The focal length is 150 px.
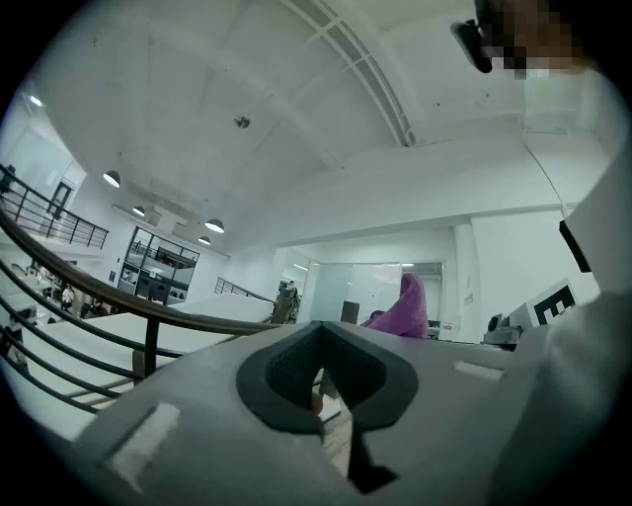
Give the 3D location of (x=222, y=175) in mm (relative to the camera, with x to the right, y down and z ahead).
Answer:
(-2534, -1956, 3337)

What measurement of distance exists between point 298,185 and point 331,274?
2.597m

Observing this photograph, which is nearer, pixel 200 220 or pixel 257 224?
pixel 257 224

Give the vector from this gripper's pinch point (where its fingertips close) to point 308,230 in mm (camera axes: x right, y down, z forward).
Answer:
(-166, -356, 2348)

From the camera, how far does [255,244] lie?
3974 mm

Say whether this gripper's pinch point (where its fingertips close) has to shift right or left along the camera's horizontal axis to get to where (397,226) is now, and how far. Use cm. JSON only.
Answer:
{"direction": "right", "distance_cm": 84.3}

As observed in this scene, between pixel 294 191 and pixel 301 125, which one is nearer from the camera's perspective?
pixel 301 125

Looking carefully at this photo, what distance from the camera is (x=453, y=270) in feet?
7.268

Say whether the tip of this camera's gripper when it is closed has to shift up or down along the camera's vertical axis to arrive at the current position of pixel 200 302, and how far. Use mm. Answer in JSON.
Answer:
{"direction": "down", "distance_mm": 670}

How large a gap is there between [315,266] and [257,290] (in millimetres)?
1869

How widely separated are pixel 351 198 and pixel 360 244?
2.110 meters

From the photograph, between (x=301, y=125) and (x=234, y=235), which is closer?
(x=301, y=125)

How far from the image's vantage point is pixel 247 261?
488.8cm

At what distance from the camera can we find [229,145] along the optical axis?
2.530 metres

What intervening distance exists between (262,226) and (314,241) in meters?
2.250

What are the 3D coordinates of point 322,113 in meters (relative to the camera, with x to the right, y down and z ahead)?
(0.063, -1.997, 1.743)

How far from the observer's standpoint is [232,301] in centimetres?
194.7

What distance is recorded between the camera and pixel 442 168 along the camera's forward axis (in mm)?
1237

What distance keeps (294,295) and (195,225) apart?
5.379 meters

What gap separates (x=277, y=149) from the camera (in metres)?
2.591

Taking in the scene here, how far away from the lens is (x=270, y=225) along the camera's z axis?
3688mm

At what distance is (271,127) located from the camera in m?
2.155

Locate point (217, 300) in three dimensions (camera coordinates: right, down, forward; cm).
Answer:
(-140.4, 72.9, 179.8)

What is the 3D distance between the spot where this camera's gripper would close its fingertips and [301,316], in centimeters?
444.1

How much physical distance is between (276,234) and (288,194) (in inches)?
45.42

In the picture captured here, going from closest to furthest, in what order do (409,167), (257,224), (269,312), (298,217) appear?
1. (409,167)
2. (269,312)
3. (298,217)
4. (257,224)

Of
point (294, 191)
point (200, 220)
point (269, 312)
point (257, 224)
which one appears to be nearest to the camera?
point (269, 312)
